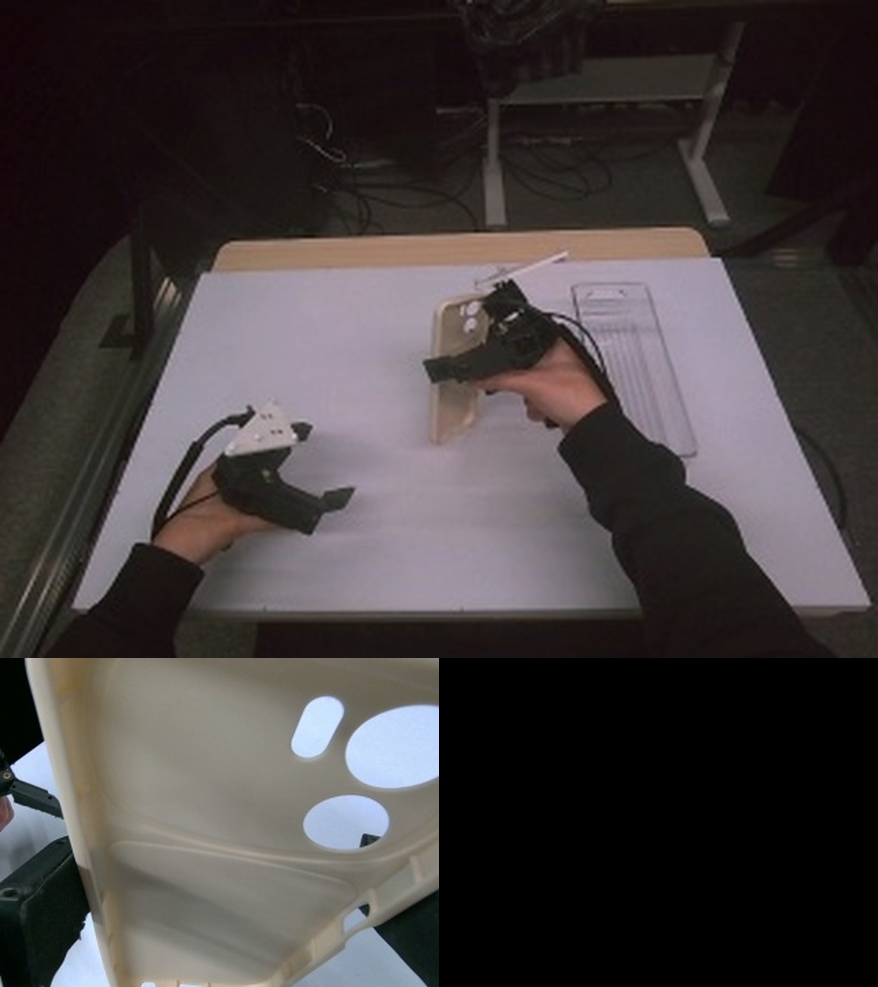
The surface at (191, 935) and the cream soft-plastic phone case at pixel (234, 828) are 5.4 centimetres apart.
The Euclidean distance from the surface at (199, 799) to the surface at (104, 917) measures 5.2 centimetres.
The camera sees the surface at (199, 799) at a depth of 6.8 centimetres.
